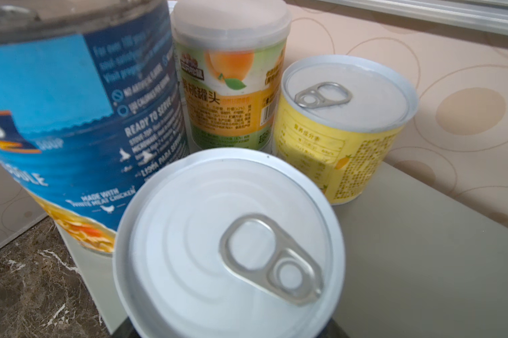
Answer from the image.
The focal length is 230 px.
The three-part move needed to put the fingertips on the wavy-label can at pixel x=226, y=259 is 0.0 in to the right, 1.5 in up and 0.4 in back.
